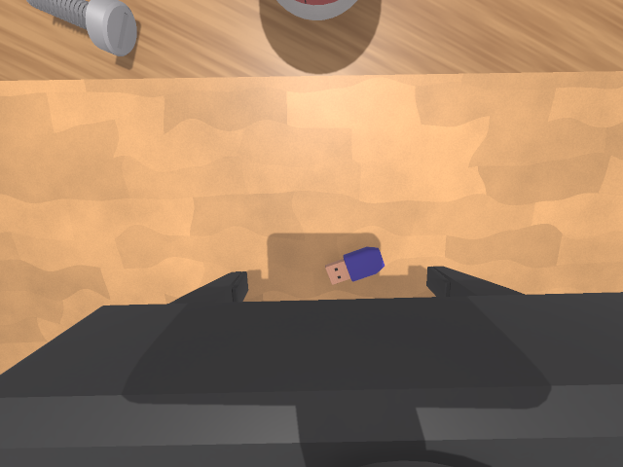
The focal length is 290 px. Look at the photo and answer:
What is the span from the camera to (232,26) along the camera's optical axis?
14.4cm

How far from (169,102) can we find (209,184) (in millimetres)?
47

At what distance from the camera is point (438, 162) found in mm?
159

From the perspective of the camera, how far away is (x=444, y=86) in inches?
5.86

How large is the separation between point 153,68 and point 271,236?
109 millimetres

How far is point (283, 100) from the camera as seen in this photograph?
0.500ft

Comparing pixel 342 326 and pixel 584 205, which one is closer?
pixel 342 326

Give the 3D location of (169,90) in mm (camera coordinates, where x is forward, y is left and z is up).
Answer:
(152, 75, 76)

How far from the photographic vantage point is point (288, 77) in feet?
0.491

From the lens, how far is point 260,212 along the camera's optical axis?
0.168m

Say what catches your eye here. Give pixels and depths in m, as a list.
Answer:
- bolt (100, 20): 0.125 m
- USB stick (355, 265): 0.165 m

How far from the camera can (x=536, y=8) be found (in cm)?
14.0

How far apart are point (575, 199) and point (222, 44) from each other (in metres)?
0.211

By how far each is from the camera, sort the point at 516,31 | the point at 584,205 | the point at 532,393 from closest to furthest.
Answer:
the point at 532,393 → the point at 516,31 → the point at 584,205

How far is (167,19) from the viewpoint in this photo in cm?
14.4

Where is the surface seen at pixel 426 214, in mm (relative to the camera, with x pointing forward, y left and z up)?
(166, -67, 11)

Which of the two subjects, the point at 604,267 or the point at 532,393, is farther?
the point at 604,267

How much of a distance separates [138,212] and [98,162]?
0.034 m
